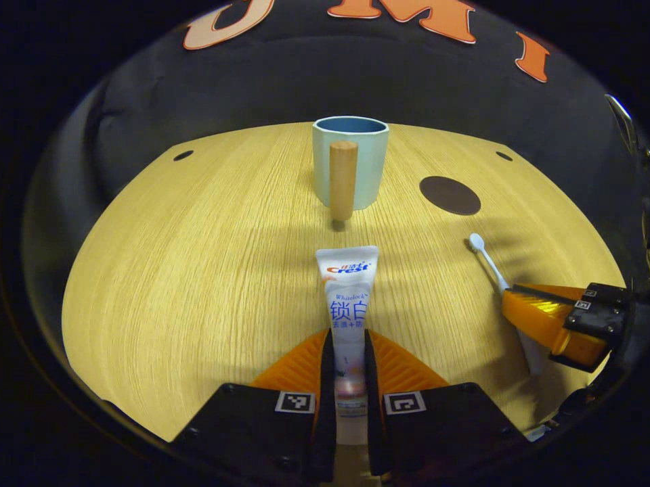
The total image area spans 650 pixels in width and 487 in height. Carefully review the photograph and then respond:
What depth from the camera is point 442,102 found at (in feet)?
1.29

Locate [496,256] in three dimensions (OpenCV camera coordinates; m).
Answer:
(0.202, 0.016, 0.198)

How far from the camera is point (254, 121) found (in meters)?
0.49

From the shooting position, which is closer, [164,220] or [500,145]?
[164,220]

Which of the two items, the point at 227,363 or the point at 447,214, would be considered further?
the point at 447,214

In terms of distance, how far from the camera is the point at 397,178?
12.08 inches

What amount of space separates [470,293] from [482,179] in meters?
0.29

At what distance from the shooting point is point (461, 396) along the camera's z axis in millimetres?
52

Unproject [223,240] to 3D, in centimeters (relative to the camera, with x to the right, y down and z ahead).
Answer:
(-11.9, -0.5, 23.6)

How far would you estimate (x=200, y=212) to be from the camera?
27.6 cm

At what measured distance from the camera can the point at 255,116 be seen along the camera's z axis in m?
0.47

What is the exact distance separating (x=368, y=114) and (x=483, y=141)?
1.239 ft

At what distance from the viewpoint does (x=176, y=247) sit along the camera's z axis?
0.769ft

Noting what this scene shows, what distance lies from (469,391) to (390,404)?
0.03 metres

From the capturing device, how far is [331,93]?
1.355ft

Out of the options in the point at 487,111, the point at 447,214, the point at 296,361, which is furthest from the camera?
the point at 487,111

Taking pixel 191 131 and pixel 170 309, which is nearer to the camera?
pixel 170 309

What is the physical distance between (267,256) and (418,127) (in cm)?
55.7

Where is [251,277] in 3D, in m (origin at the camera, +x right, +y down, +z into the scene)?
(-0.072, 0.037, 0.201)

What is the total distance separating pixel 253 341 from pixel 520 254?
1.065 ft

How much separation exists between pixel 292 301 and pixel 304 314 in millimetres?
19

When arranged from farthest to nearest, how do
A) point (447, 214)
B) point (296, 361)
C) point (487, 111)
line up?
point (487, 111) → point (447, 214) → point (296, 361)

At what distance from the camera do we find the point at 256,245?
0.746 ft
